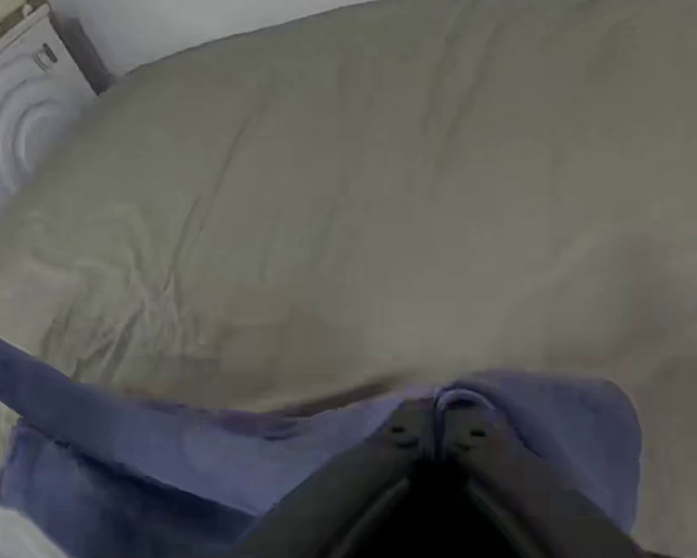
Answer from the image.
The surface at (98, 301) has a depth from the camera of 24 inches.
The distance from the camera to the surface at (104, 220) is 29 inches.
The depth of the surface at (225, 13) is 46 inches.
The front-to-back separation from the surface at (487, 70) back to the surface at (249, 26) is 24 inches.
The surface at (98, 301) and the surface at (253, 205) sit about 10 inches from each other.
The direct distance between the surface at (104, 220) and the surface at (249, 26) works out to 30 inches.
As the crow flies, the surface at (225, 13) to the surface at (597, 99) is 43 inches.
